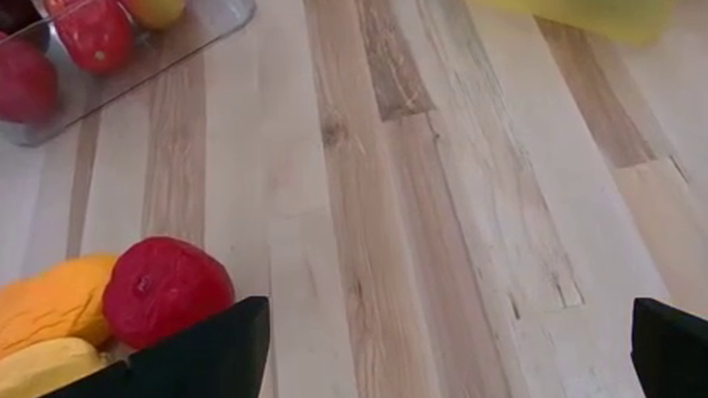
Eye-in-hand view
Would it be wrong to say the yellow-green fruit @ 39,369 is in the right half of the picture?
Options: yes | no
yes
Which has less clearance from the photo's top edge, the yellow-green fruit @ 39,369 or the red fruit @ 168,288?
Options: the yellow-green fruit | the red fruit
the red fruit
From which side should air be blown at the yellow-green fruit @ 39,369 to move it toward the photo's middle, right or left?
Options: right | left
left
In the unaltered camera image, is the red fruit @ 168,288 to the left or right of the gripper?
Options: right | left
left
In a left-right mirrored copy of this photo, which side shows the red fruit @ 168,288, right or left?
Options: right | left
right
